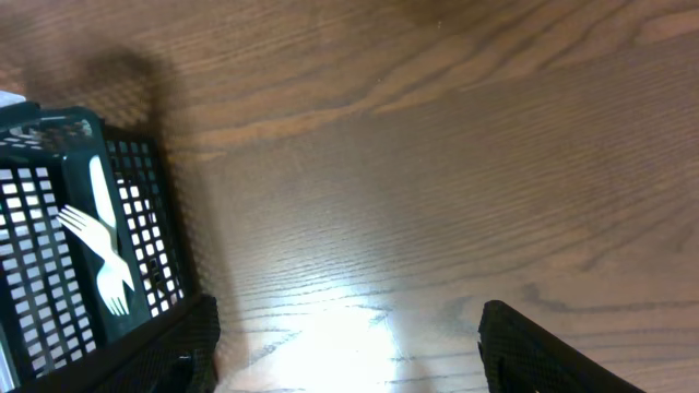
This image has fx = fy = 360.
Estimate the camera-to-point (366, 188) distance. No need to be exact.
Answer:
approximately 32 cm
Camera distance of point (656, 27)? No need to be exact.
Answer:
approximately 28 cm
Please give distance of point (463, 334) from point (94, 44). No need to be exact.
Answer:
approximately 44 cm
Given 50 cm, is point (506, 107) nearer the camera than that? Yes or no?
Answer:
yes
